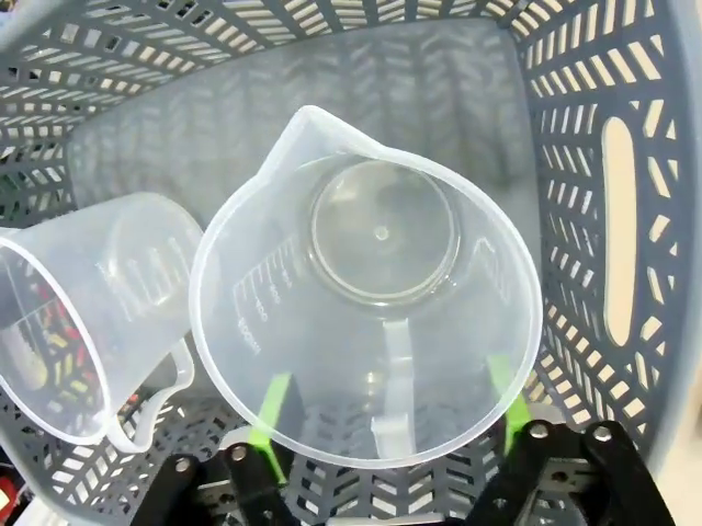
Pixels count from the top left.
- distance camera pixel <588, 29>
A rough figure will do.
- Roughly 4 in.
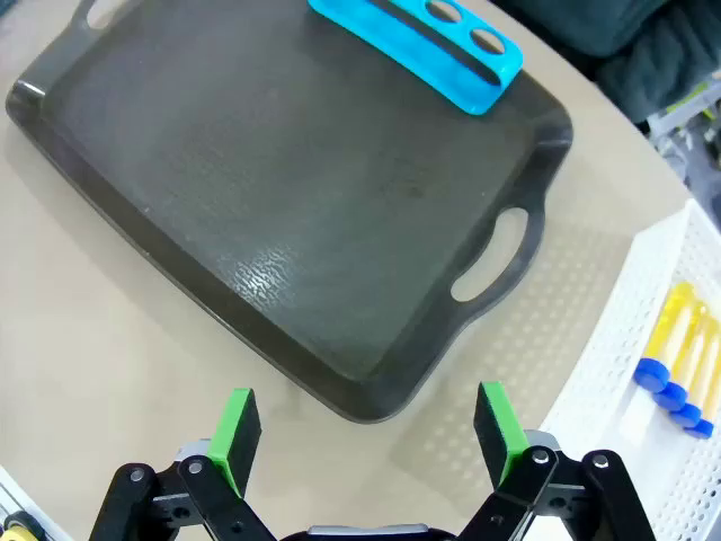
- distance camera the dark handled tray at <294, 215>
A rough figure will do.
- Roughly 10 in.
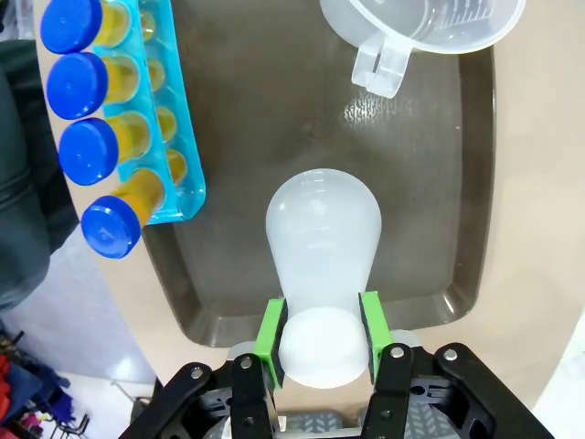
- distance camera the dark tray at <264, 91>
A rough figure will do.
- Roughly 9 in.
